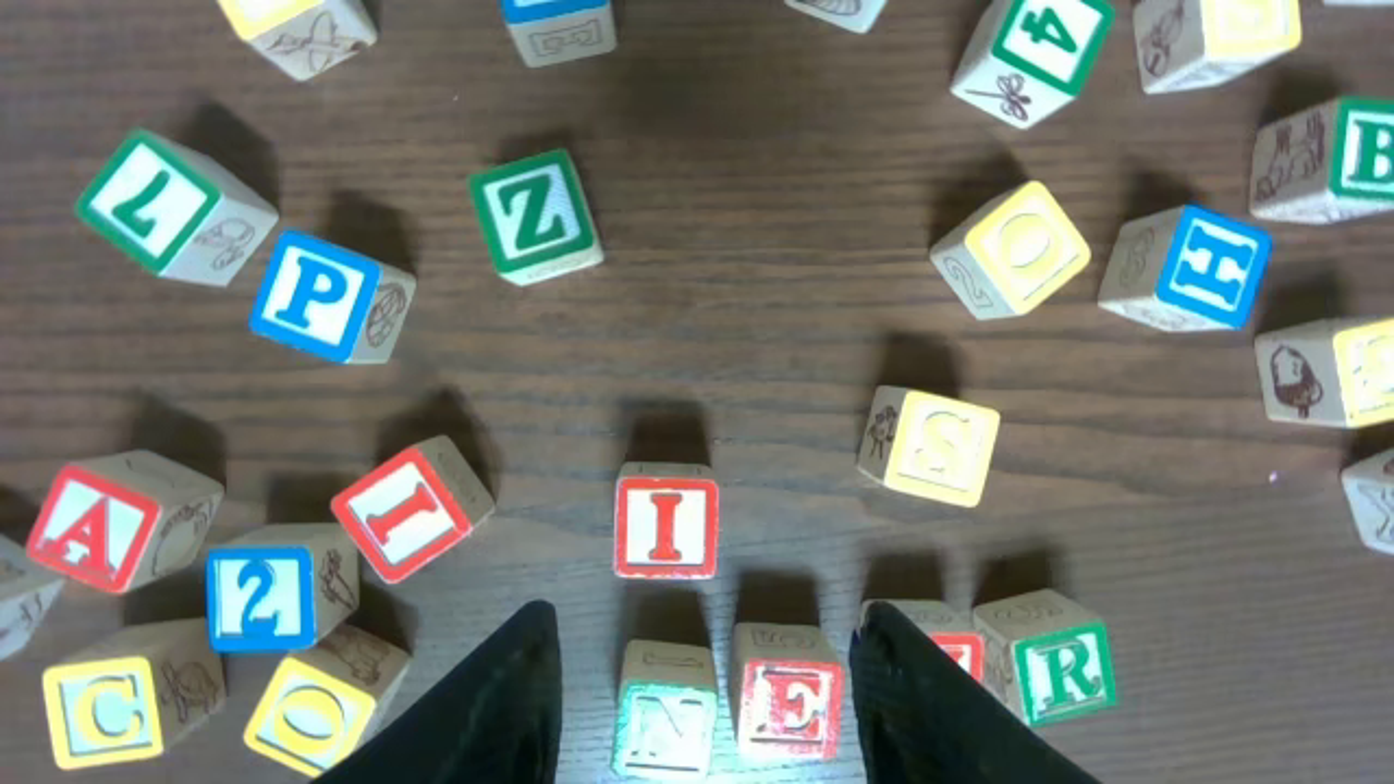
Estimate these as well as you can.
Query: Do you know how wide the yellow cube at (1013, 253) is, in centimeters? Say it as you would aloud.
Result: Four centimetres
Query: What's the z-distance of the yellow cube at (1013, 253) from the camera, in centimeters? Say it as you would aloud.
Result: Twenty-one centimetres
